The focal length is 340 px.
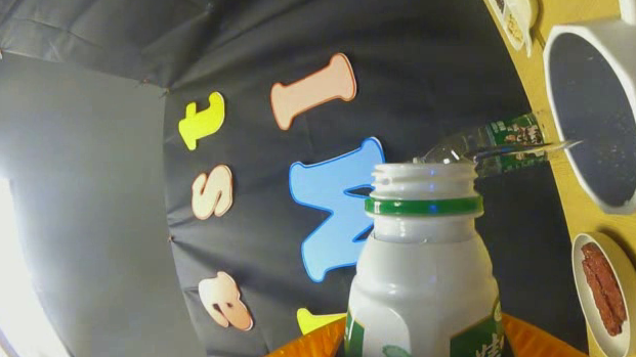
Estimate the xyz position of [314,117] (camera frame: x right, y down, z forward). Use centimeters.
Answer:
(-1.4, -19.3, 92.6)

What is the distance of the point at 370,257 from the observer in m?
0.100

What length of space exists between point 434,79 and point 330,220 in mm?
484

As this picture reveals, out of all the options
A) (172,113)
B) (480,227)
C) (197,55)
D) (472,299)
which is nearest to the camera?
(472,299)

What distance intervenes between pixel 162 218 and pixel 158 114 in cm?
51.0

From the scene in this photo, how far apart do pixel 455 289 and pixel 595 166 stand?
5.8 cm

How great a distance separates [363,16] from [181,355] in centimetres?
167.4

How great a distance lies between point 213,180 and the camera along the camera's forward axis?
113.9cm

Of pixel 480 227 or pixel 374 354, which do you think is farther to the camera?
pixel 480 227

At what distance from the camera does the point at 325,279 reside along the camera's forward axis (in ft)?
2.805

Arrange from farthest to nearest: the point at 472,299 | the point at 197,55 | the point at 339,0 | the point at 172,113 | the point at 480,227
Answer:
1. the point at 172,113
2. the point at 197,55
3. the point at 339,0
4. the point at 480,227
5. the point at 472,299

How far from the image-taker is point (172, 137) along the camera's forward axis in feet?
4.320

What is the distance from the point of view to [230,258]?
1064 millimetres

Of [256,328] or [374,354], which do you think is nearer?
[374,354]

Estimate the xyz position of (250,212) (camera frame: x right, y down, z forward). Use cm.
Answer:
(-21.3, 11.5, 102.4)

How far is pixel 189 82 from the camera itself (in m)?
1.208

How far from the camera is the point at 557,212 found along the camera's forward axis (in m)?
0.566

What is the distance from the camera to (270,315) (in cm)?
95.4

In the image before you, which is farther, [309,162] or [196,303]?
[196,303]

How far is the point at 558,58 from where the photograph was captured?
0.230 feet

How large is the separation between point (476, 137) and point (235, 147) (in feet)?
3.054

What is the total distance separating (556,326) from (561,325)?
0.012m

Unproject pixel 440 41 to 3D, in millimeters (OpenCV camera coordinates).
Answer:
(287, -407, 750)
